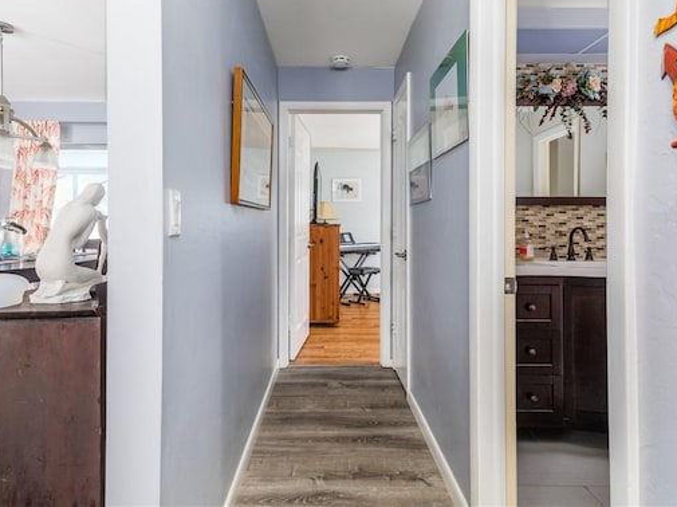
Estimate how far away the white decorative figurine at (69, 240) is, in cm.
106.1
